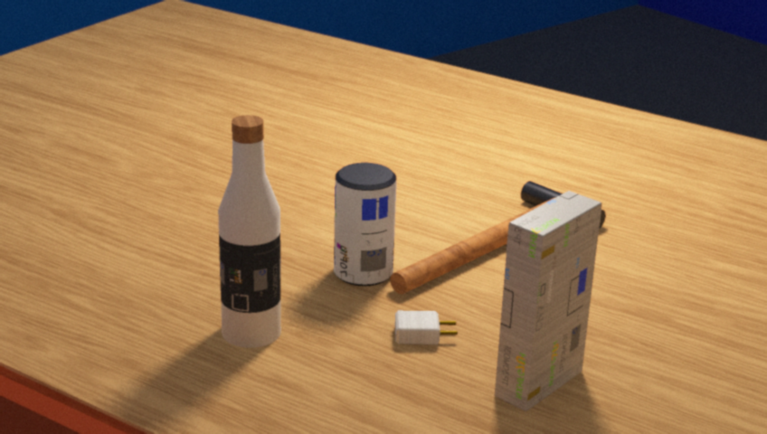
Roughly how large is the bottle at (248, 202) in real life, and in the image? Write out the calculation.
Real size ≈ 23.6 cm
Edges: (247, 115), (250, 347)
Size in pixels = √((250 − 247)² + (347 − 115)²) = 232 px
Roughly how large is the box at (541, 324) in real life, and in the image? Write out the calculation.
Real size ≈ 19.7 cm
Edges: (532, 406), (557, 197)
Size in pixels = √((557 − 532)² + (406 − 197)²) = 210 px
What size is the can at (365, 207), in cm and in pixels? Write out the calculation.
Real size ≈ 13.3 cm
Edges: (364, 286), (366, 163)
Size in pixels = √((366 − 364)² + (286 − 163)²) = 123 px
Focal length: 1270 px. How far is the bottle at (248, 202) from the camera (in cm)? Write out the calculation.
Depth = focal length × real size / size in pixels = 1270 × 23.6 / 232 = 129.2 cm
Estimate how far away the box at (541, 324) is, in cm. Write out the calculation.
Depth = focal length × real size / size in pixels = 1270 × 19.7 / 210 = 119.1 cm
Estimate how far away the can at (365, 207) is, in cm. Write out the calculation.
Depth = focal length × real size / size in pixels = 1270 × 13.3 / 123 = 137.3 cm
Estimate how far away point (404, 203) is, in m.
1.568
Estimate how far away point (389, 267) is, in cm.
138.3
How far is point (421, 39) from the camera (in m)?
4.553
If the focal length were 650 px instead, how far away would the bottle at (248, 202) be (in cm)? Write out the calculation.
Depth = focal length × real size / size in pixels = 650 × 23.6 / 232 = 66.1 cm
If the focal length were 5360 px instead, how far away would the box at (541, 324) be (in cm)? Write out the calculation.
Depth = focal length × real size / size in pixels = 5360 × 19.7 / 210 = 502.8 cm
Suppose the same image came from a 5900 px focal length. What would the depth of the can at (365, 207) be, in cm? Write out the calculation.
Depth = focal length × real size / size in pixels = 5900 × 13.3 / 123 = 638.0 cm
